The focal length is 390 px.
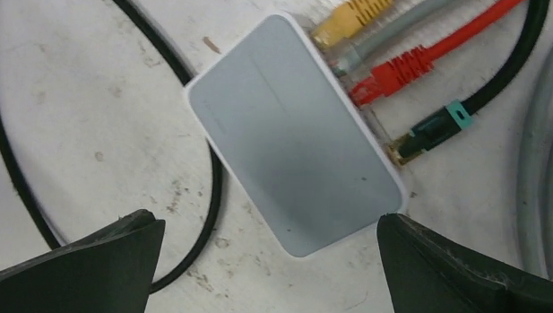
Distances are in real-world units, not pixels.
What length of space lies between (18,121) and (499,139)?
0.977 ft

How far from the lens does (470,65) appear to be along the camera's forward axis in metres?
0.163

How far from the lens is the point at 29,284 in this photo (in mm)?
74

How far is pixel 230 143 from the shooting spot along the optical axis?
0.188 metres

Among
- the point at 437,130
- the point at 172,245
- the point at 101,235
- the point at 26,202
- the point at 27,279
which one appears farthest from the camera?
the point at 26,202

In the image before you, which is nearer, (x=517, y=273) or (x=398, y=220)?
(x=517, y=273)

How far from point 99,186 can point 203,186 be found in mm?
81

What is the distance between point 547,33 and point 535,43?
14mm

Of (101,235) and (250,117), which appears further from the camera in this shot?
(250,117)

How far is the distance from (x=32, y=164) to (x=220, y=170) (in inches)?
6.14

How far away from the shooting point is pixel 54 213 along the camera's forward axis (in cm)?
28.1

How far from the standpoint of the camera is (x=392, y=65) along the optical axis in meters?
0.159

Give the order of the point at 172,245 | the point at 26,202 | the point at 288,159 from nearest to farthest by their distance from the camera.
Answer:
1. the point at 288,159
2. the point at 172,245
3. the point at 26,202

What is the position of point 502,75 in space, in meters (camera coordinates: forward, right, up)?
(0.147, 0.086, 0.031)

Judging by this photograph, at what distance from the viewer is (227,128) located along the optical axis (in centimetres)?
18.7

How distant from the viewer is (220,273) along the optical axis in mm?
236

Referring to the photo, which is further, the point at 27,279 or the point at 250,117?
the point at 250,117

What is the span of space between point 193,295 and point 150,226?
0.434ft

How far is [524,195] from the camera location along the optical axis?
0.539 ft

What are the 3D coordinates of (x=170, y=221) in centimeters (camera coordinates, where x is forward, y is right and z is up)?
(24.2, -6.6, -4.1)

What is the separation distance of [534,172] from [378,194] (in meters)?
0.065

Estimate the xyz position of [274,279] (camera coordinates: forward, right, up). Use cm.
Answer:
(22.3, -0.1, -7.1)

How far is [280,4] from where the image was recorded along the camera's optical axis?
18.7 centimetres
